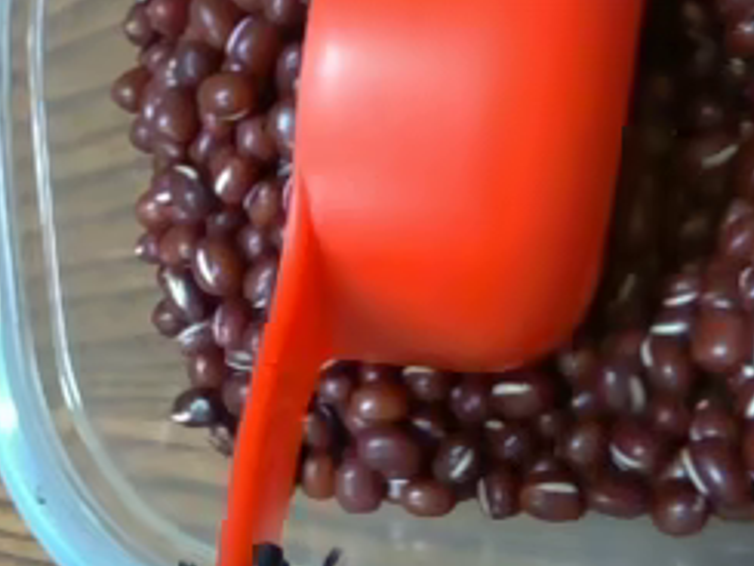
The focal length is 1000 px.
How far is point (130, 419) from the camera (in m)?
0.215
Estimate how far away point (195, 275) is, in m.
0.140
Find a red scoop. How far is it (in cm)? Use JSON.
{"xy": [478, 87], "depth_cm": 9.1}
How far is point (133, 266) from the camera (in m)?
0.214
